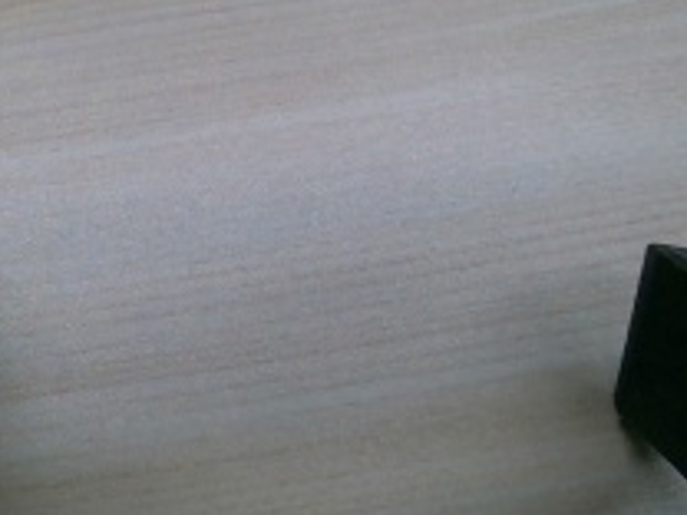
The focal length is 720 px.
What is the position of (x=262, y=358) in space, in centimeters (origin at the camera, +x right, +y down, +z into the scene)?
(-1.2, 1.4, 10.3)

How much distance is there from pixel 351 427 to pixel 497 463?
0.065ft

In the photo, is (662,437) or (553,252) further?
(553,252)

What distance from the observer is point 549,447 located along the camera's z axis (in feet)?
0.345

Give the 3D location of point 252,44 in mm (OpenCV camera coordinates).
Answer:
(-16, -37, 123)

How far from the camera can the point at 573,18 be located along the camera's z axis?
0.447 feet

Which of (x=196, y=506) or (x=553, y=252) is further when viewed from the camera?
(x=553, y=252)

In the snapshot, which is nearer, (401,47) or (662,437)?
(662,437)

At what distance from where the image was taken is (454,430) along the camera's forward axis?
104mm

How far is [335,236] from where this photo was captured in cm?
11.2

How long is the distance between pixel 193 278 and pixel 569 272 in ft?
0.186

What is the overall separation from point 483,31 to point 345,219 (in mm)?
46

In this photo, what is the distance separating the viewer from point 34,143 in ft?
0.358

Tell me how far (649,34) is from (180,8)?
83mm

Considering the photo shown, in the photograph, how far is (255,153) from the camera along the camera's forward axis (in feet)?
0.377

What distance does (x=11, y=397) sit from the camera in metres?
0.094

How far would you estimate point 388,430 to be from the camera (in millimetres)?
102

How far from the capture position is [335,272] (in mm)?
110

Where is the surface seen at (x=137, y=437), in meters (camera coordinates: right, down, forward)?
(-0.028, 0.025, 0.095)

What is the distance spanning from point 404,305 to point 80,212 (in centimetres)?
5.1

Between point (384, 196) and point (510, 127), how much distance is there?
0.026m
